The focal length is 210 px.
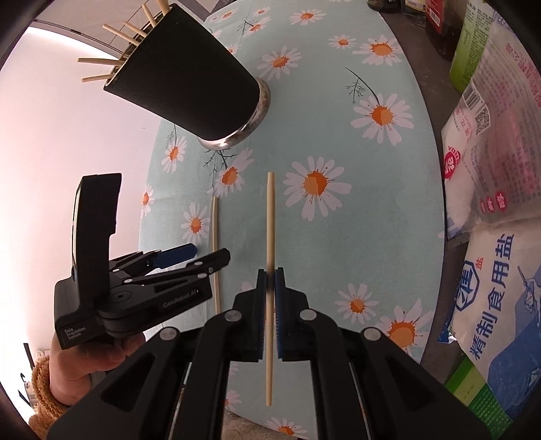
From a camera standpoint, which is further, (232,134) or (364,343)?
(232,134)

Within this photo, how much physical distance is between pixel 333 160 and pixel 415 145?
8.2cm

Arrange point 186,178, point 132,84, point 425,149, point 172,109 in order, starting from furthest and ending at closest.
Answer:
point 186,178
point 172,109
point 425,149
point 132,84

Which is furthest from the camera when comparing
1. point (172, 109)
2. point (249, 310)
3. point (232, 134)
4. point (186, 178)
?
point (186, 178)

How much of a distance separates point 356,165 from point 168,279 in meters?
0.183

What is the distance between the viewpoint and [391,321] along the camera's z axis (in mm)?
143

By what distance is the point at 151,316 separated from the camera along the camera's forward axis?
10.6 cm

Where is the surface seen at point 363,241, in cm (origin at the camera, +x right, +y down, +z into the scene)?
(8.0, 1.5, 16.2)

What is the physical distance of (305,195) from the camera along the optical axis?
189 millimetres

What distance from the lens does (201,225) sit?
0.809ft

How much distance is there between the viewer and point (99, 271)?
92 millimetres

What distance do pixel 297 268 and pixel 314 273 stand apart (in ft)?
0.056

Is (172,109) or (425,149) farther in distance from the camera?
(172,109)

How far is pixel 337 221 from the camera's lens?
0.174 meters

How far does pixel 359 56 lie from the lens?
168 mm

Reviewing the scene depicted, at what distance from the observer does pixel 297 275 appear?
0.613 feet

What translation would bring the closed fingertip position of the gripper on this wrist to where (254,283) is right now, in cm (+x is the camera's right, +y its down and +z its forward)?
(-1.6, 2.4, 7.7)

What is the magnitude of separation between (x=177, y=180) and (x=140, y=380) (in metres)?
0.274

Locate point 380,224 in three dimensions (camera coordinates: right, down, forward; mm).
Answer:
(94, 0, 156)

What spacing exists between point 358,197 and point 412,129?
88mm

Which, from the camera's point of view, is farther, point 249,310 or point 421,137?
point 421,137

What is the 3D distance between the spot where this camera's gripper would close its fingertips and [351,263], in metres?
0.078

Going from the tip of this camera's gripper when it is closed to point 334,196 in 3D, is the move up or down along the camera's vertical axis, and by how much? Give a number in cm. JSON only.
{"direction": "up", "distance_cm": 6.2}

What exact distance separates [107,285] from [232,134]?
7.95 inches

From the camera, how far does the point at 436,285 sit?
12.6cm

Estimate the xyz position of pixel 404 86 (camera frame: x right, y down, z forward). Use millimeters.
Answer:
(140, -142, 144)

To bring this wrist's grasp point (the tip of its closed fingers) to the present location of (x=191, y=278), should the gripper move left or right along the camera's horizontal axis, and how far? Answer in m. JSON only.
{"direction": "left", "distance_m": 0.056}
